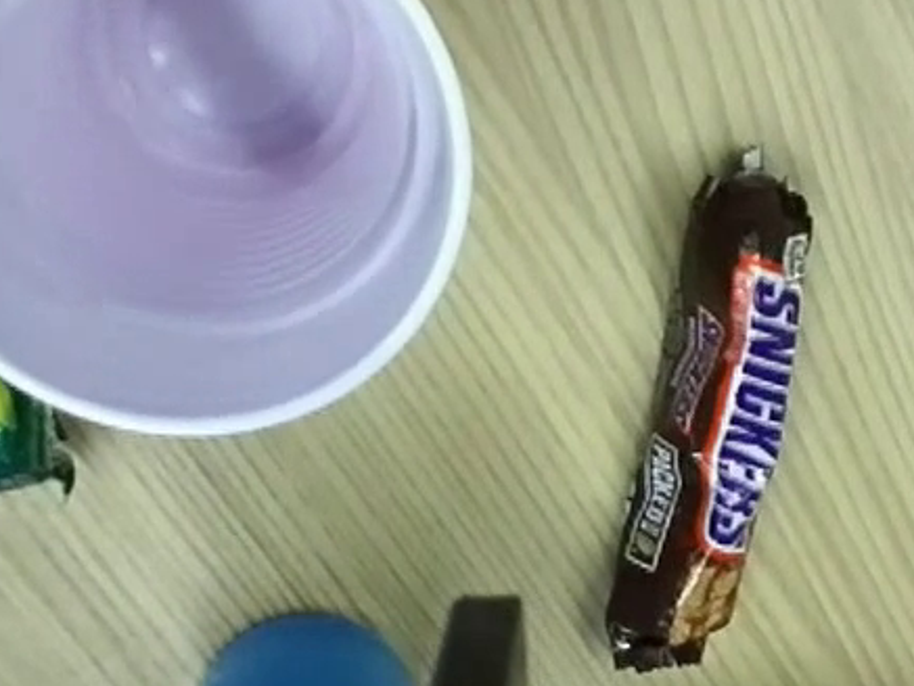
**If a box is put right beside the chocolate bar seen at column 716, row 433 on its left-hand side in the picture, is it horizontally closer to the cup seen at column 160, row 88 than the chocolate bar seen at column 716, row 433 is?
1: yes 2: no**
1

**Approaching the cup seen at column 160, row 88 to sweep it over to the chocolate bar seen at column 716, row 433: come at it from the right or left, in camera terms?
1: left 2: right**
1

